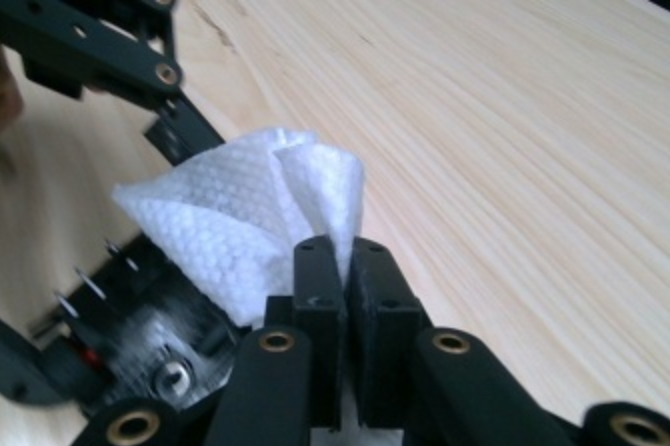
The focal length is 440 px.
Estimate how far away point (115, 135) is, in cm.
19.9
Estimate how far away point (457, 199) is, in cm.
19.4
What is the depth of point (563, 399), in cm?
14.4
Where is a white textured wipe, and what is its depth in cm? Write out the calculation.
Location: (267, 193)
Opposite edges: (175, 261), (362, 185)
Apparent size = sqrt((362 - 175)^2 + (261 - 185)^2) = 202 px
Actual size: about 4.5 cm
Distance = focal length * actual size / apparent size = 440 * 4.5 / 202 = 9.8 cm
